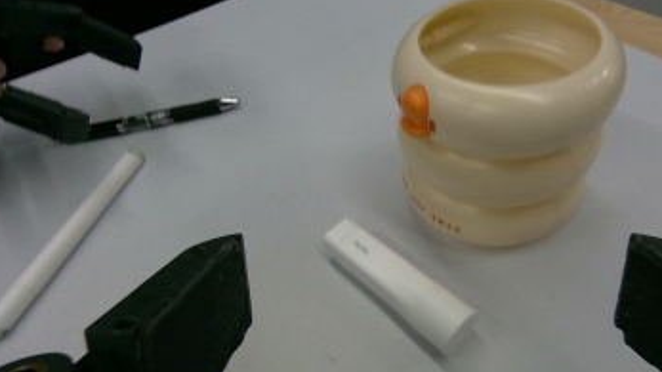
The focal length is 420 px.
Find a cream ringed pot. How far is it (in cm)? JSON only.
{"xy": [504, 119], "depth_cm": 16.2}
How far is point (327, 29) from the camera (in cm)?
40.2
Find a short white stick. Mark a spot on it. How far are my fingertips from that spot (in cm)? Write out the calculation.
Where the fingertips would meet: pixel (427, 247), depth ≈ 11.2 cm
Short white stick: pixel (399, 285), depth ≈ 19.8 cm
Forward = object depth - fingertip depth = 19.8 - 11.2 = 8.6 cm
Right of the fingertips ≈ -0.6 cm
Down from the fingertips ≈ 2.3 cm
Distance = √(forward² + right² + down²) = √(8.6² + (-0.6)² + 2.3²) = 8.9 cm
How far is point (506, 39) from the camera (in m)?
0.212
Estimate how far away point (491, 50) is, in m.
0.214
